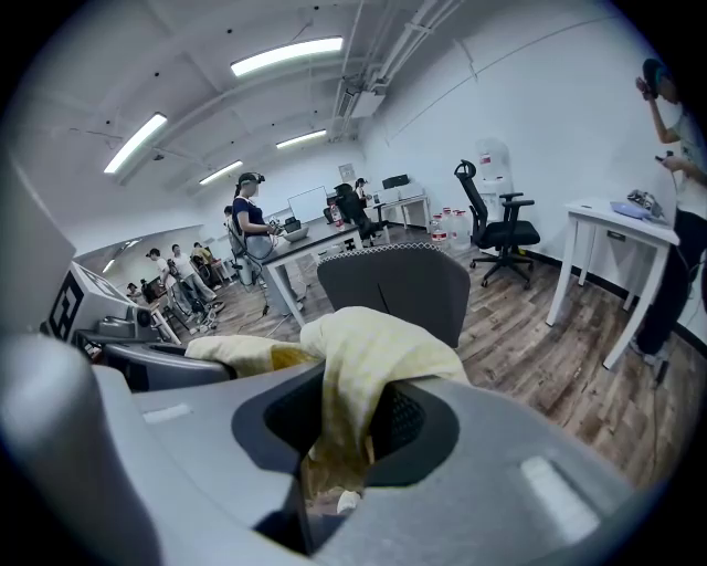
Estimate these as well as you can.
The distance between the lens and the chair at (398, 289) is 14 in.
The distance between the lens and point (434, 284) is 13 in.
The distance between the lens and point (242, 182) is 52 in.
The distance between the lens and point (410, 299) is 15 in.
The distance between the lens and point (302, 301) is 81 in.
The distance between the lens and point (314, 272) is 114 in.
